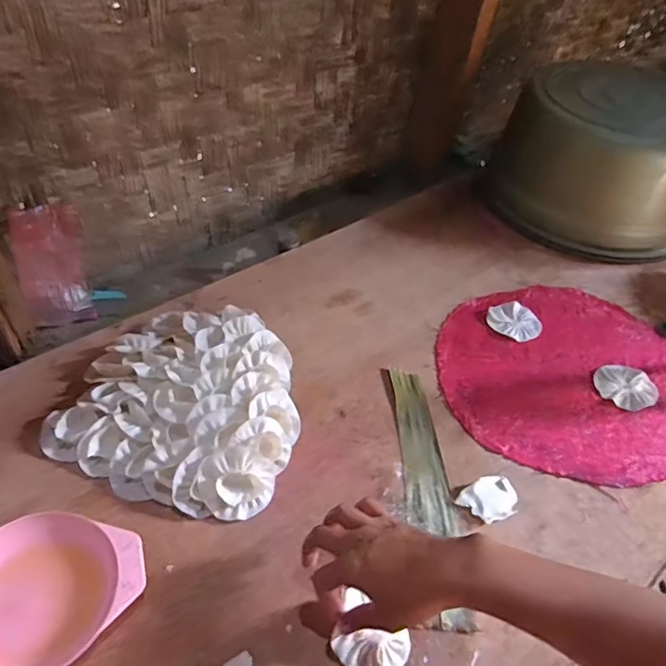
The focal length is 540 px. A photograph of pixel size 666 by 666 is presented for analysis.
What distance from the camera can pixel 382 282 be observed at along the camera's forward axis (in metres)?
0.847

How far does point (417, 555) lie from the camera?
0.422 m

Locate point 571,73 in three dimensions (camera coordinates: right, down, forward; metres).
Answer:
(0.407, -0.443, 0.924)

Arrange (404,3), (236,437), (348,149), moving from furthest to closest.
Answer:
(348,149)
(404,3)
(236,437)

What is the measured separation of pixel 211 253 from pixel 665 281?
2.523 feet

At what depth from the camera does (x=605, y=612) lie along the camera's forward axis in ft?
1.184

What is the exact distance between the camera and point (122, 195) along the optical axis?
0.835 metres

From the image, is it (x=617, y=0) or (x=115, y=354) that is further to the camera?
(x=617, y=0)

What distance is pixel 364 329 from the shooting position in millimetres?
782

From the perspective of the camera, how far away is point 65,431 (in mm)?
611

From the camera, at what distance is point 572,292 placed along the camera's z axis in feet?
2.782

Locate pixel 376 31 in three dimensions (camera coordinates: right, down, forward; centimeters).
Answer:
(7.5, -52.2, 93.9)

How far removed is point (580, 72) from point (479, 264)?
381 millimetres

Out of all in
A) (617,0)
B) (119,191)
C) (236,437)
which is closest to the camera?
(236,437)

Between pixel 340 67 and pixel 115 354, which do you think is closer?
pixel 115 354

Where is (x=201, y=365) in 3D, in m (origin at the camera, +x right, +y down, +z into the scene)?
(-0.161, 0.040, 0.666)

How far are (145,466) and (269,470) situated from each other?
13.2 centimetres

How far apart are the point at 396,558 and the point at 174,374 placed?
0.356m

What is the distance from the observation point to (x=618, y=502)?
1.990ft

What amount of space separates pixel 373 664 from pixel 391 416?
10.68 inches

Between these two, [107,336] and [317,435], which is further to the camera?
[107,336]

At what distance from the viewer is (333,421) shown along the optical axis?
0.659 meters

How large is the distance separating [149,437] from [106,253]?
0.394 meters
